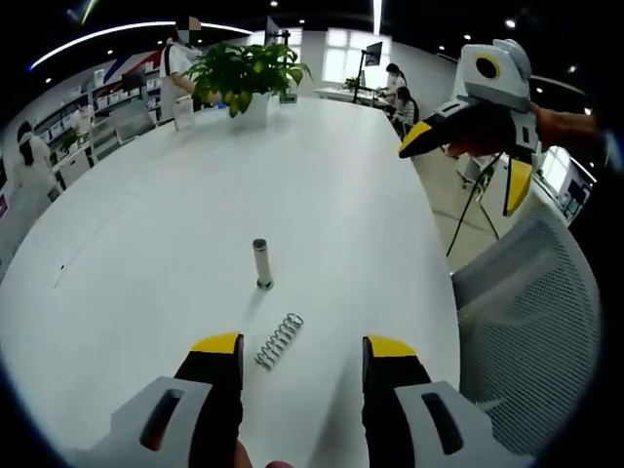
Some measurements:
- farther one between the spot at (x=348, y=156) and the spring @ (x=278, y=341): the spot at (x=348, y=156)
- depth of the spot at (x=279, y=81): 49 centimeters
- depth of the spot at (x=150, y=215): 26 centimeters
